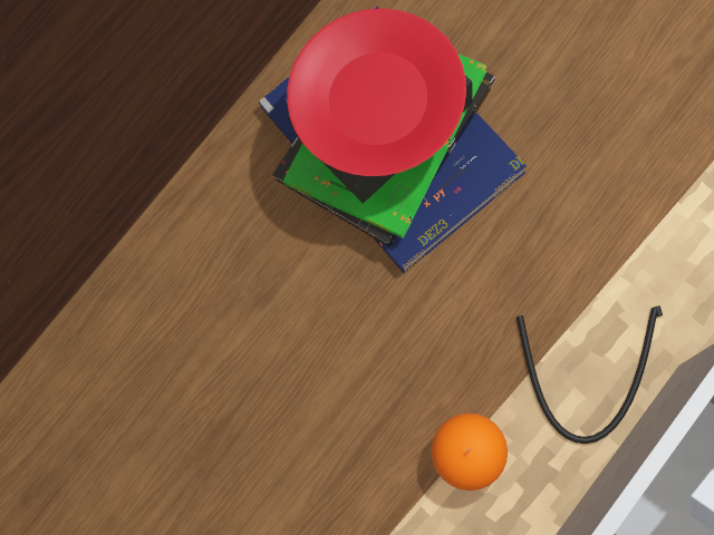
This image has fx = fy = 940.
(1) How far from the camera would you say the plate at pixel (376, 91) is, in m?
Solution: 0.840
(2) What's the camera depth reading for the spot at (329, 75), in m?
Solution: 0.847
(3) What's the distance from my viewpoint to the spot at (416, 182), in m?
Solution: 0.874
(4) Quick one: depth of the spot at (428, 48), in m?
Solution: 0.833
